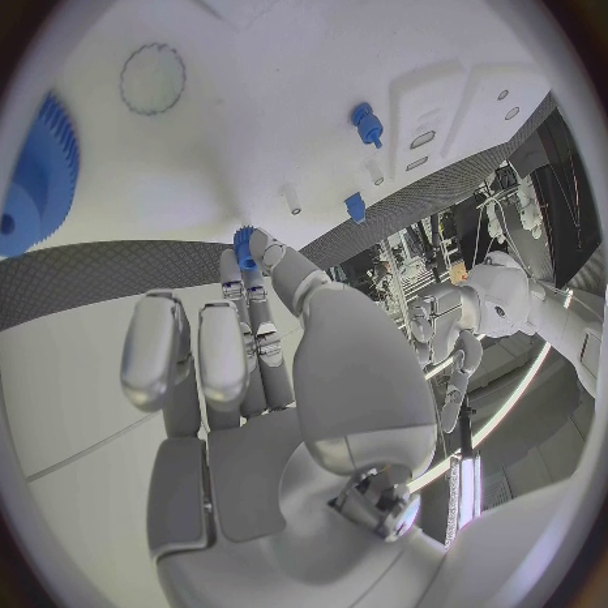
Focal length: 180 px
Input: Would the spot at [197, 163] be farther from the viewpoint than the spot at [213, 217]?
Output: no
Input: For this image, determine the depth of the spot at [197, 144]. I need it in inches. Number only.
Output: 2.4
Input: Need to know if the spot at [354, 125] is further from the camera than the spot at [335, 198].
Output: no
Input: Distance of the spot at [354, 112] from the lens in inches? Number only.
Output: 3.1
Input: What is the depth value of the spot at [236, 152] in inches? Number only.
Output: 3.1
